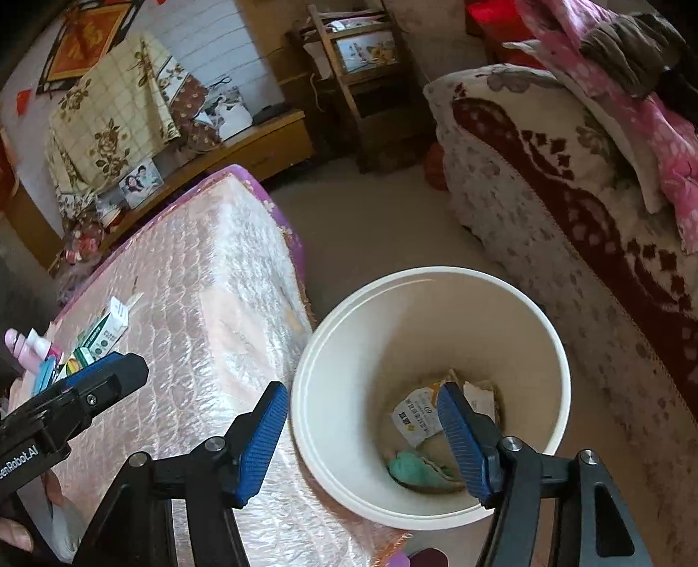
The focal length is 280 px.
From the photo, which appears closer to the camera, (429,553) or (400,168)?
(429,553)

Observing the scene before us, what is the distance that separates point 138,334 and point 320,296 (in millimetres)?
625

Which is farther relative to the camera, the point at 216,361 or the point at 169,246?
the point at 169,246

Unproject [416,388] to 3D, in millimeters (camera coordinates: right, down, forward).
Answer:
(109, 168, 428)

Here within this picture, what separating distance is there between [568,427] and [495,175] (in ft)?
1.79

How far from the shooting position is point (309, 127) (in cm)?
134.3

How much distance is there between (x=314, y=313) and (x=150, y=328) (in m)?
0.58

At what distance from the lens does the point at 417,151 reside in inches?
47.90

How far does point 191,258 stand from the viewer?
1.134ft

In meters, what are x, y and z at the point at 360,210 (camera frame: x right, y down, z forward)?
(0.047, -0.297, 1.121)

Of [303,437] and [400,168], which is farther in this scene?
[400,168]

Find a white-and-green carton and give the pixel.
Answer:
(109, 328)

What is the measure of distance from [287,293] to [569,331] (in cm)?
57.9

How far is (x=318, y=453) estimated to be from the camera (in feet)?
0.73

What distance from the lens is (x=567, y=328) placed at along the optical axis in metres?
0.45

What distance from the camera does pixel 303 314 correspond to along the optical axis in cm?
57.7

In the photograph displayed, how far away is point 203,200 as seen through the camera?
51.4cm

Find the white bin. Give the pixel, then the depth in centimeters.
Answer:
[553, 357], 20.0 centimeters

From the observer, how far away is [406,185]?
45.12 inches
